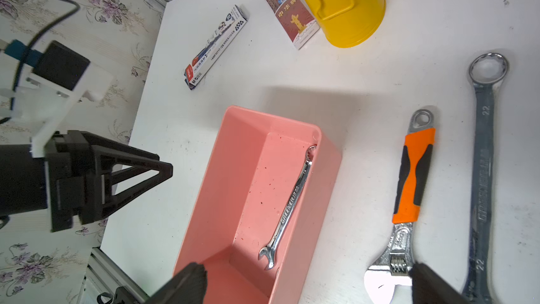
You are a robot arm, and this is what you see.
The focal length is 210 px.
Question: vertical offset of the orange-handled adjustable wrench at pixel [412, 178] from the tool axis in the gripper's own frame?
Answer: The gripper should go 0.035 m down.

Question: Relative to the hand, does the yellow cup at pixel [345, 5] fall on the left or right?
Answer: My answer: right.

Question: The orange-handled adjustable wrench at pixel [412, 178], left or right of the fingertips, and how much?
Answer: 0.117 m right.

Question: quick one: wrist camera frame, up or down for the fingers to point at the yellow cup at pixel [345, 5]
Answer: Looks like up.

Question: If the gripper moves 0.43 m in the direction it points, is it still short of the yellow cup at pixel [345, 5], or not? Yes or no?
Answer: no

